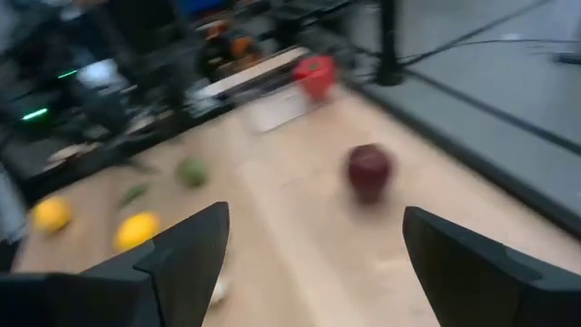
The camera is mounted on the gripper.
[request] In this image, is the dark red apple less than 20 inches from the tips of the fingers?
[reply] Yes.
